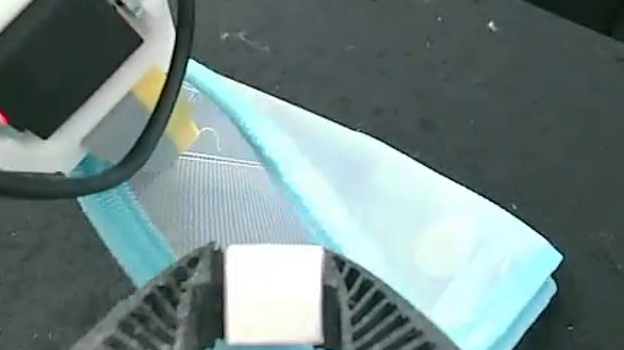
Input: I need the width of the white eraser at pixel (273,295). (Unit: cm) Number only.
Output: 1.9
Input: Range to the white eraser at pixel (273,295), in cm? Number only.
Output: 12.5
